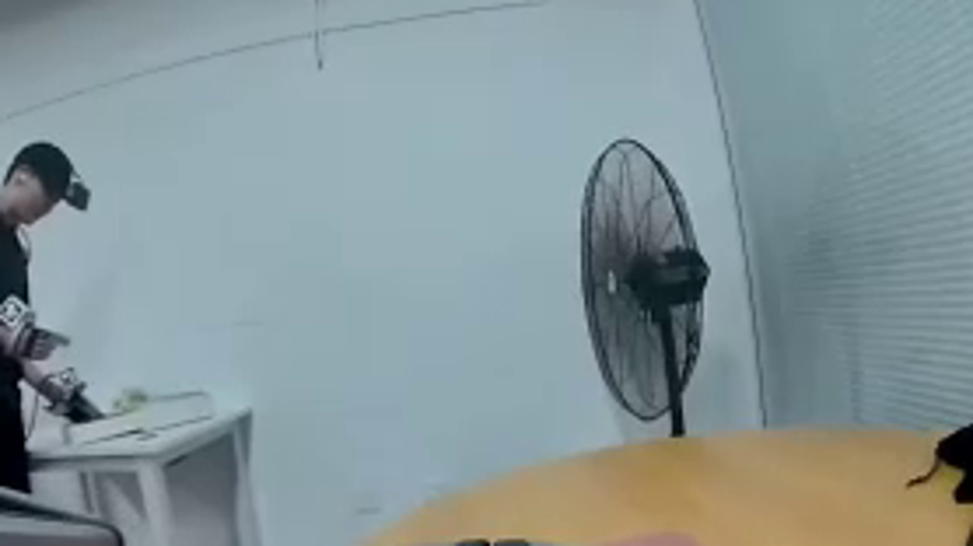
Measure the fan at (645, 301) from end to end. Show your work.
Real size ≈ 76.2 cm
Endpoints: (645, 148), (645, 418)
Size in pixels = 418 - 148 = 270 px
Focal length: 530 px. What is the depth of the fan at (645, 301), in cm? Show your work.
Depth = focal length * real size / size in pixels = 530 * 76.2 / 270 = 149.6 cm
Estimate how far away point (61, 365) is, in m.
1.736
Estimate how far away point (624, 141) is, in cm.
142.5
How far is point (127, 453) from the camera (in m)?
1.199
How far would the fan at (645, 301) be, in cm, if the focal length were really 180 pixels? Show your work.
Depth = focal length * real size / size in pixels = 180 * 76.2 / 270 = 50.8 cm
